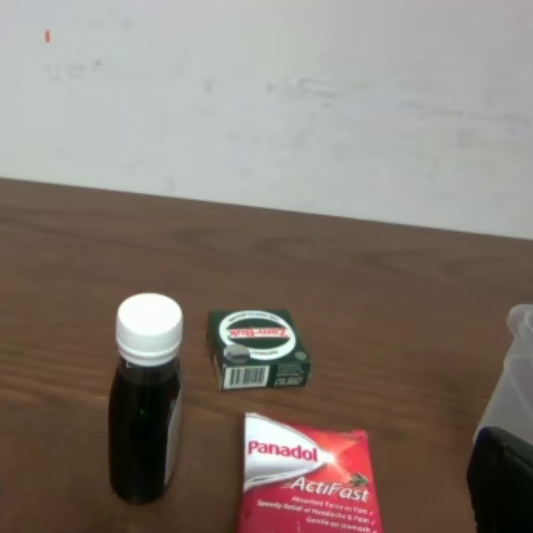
Is the gap between the fingertips and the packet @ 311,516 smaller than 6.6 centimetres? Write 1 for yes and 0 for no. 0
Forward gap along the gripper's pointing direction between gripper tips and the bottle? Roughly is fine. Spell it out. eleven centimetres
Which side of the fingers is the bottle on, and how far over? Roughly is fine. Spell it out. left: three centimetres
